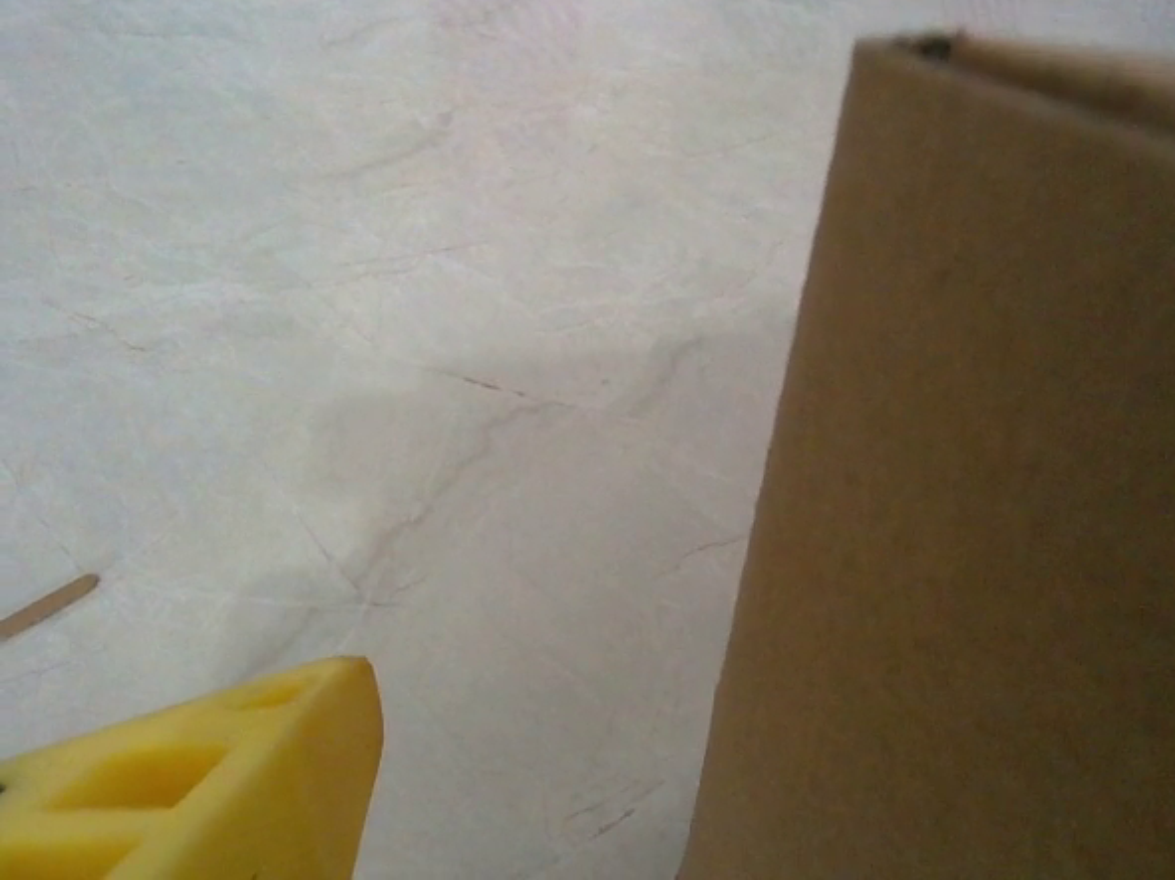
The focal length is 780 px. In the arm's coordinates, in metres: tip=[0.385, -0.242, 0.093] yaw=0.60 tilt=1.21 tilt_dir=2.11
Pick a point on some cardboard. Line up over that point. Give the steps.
Cardboard: at (951, 541)
Where the gripper would land: (567, 855)
Error right in the picture ≈ 0.016 m
Error up in the picture ≈ -0.006 m (measured parallel to the ground, though from here the point appears above the landing spot)
Picture right, in the arm's axes = (cos(yaw), sin(yaw)) = (cos(0.60), sin(0.60)) = (0.825, 0.565)
Picture up, in the arm's axes = (-sin(yaw), cos(yaw)) = (-0.565, 0.825)
Move = error right * picture right + error up * picture up = 0.016 * (0.825, 0.565) + (-0.006) * (-0.565, 0.825) = (0.017, 0.004) m
Goal = tip + move = (0.385, -0.242) + (0.017, 0.004) = (0.402, -0.238) m
Distance to move = sqrt(0.017^2 + 0.004^2) = 0.017 m
Lined up before moving (within 0.02 m)? 0.017 < 0.02, so yes
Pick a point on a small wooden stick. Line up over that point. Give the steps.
Small wooden stick: at (46, 606)
Where the gripper would land: (567, 855)
Error right in the picture ≈ -0.111 m
Error up in the picture ≈ 0.042 m
Picture right, in the arm's axes = (cos(yaw), sin(yaw)) = (cos(0.60), sin(0.60)) = (0.825, 0.565)
Picture up, in the arm's axes = (-sin(yaw), cos(yaw)) = (-0.565, 0.825)
Move = error right * picture right + error up * picture up = -0.111 * (0.825, 0.565) + 0.042 * (-0.565, 0.825) = (-0.115, -0.028) m
Goal = tip + move = (0.385, -0.242) + (-0.115, -0.028) = (0.270, -0.270) m
Distance to move = sqrt((-0.115)^2 + (-0.028)^2) = 0.118 m
Lined up before moving (within 0.02 m)? 0.118 >= 0.02, so no
